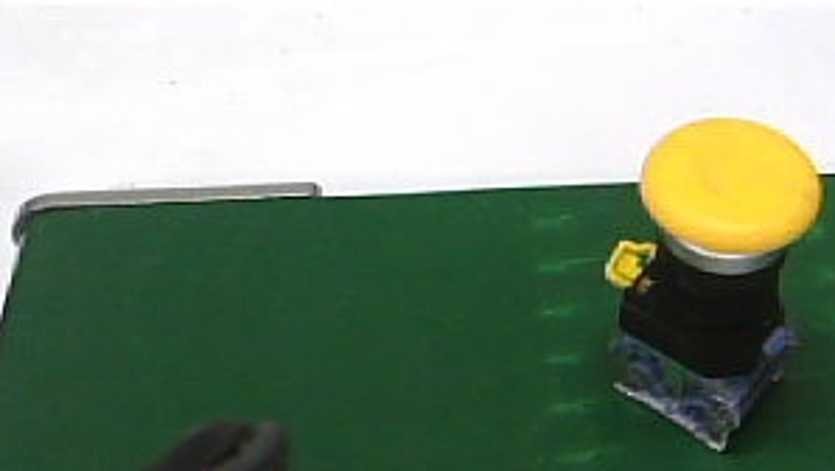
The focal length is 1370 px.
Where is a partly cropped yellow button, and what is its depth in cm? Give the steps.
Pixel: (732, 189)
Edges: (643, 186), (819, 186)
Size in pixels = 819 − 643 = 176 px
Physical size ≈ 3.7 cm
Depth = focal length × physical size / size in pixels = 1370 × 3.7 / 176 = 28.8 cm
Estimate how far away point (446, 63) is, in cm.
52.2
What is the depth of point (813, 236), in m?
0.375
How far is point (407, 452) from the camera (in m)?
0.320
